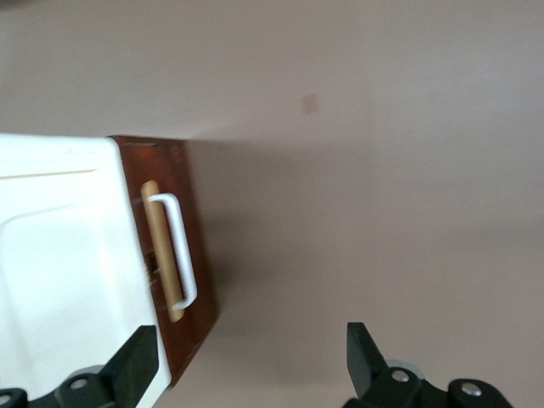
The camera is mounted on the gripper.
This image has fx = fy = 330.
Find a pale wood strip. Give the pixel, then the depth in centimetres.
(162, 252), 46.5 cm

Estimate the camera's range to point (359, 383). Tell me briefly.
Roughly 12.9 cm.

I want to know how far point (145, 168) is from the camera. Tell me briefly.
Approximately 45.5 cm.

